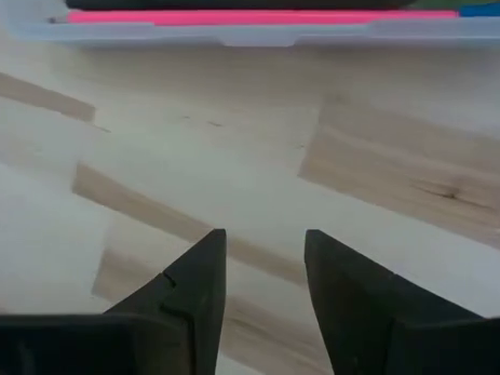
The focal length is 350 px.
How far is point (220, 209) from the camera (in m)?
0.16
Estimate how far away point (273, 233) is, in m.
0.15
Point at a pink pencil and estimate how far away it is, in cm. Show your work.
Position in the image: (161, 17)
Endpoints: (67, 18), (457, 16)
Size in the image = sqrt((457 - 67)**2 + (18 - 16)**2) = 390 px
Real size ~ 16.4 cm
Depth = focal length * real size / size in the image = 350 * 16.4 / 390 = 14.7 cm
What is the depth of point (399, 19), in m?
0.13
